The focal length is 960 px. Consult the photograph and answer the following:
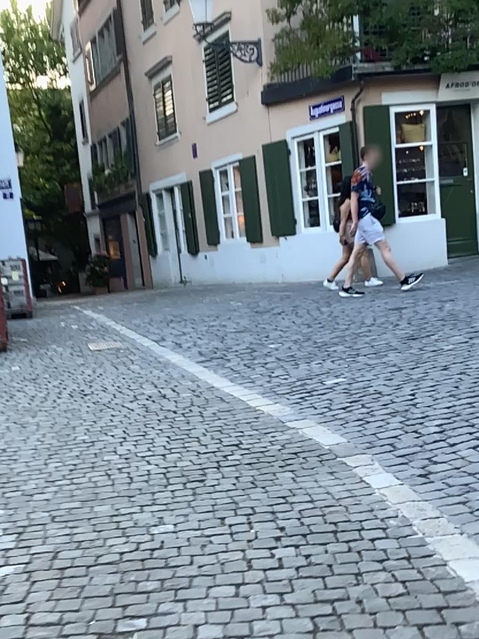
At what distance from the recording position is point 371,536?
3724mm

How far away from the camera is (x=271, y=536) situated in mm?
3799

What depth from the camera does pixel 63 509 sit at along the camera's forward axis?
14.3ft

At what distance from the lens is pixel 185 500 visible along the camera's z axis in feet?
14.3
